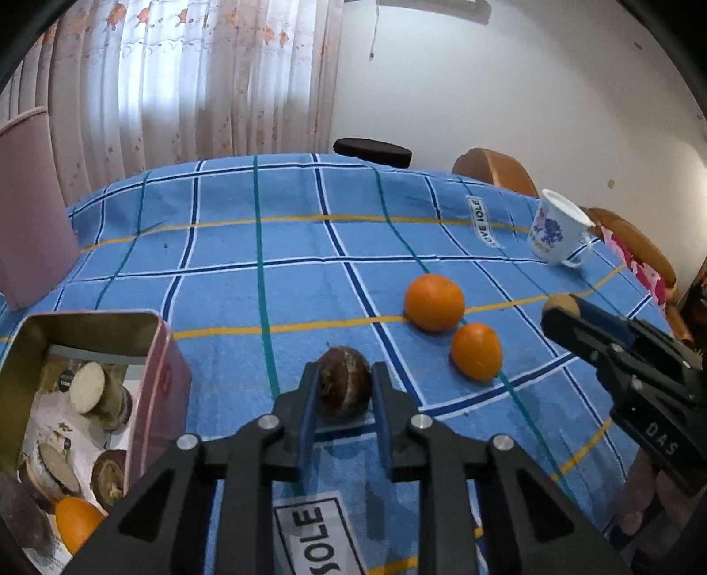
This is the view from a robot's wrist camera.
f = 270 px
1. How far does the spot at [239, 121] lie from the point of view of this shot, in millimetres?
approximately 1070mm
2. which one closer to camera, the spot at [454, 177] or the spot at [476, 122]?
the spot at [454, 177]
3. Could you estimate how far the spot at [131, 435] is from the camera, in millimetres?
approximately 70mm
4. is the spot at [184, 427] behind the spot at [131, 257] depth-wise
no
